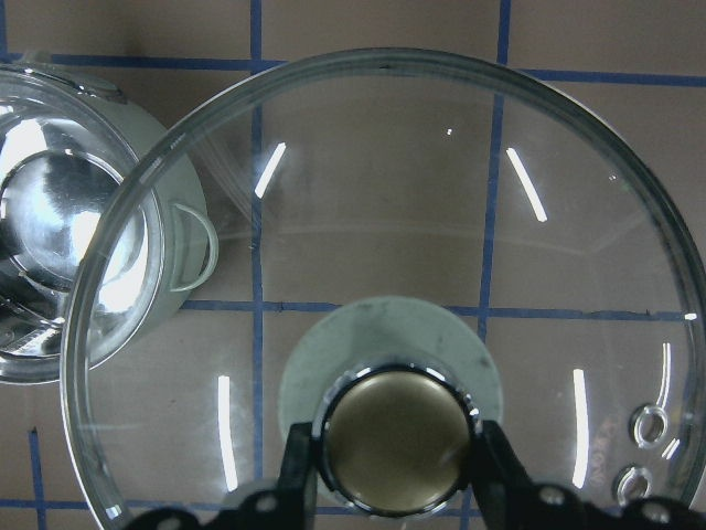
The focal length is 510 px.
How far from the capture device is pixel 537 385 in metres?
0.550

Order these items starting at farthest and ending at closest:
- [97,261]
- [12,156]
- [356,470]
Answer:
[12,156] → [97,261] → [356,470]

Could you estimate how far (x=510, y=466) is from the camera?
0.415ft

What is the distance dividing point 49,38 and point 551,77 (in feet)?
1.569

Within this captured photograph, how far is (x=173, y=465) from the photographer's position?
0.554 metres

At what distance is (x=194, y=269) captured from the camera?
0.425m

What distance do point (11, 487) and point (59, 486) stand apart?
0.054 metres

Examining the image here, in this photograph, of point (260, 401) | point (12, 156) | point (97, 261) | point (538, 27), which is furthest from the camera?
point (260, 401)

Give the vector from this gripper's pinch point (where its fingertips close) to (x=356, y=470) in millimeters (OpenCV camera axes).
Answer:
(-11, -4, -27)

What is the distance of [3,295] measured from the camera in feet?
1.529

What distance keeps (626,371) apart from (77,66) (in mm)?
583

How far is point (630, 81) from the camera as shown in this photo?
49.5 centimetres

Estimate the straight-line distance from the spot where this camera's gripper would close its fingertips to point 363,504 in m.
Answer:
0.029

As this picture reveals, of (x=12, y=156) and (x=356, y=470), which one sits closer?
(x=356, y=470)

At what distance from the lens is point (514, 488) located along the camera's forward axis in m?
0.117

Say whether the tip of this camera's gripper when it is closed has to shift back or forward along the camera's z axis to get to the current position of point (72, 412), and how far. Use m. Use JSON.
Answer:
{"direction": "forward", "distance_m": 0.033}

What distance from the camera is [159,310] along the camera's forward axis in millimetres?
423

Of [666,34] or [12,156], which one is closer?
[12,156]

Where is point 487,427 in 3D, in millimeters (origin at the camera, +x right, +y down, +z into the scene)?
(39, 48, 150)

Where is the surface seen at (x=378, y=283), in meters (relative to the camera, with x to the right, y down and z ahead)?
(0.024, 0.019, 0.529)

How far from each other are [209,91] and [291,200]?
0.443 ft

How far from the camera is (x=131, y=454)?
540mm

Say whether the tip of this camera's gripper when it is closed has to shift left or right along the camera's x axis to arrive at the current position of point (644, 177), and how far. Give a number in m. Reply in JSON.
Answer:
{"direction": "right", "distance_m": 0.092}

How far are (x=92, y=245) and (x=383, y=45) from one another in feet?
1.244

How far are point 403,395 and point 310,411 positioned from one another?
3.7 centimetres

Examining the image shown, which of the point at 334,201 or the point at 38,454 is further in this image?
the point at 38,454

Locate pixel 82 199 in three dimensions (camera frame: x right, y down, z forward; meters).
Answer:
(-0.249, -0.060, 0.467)
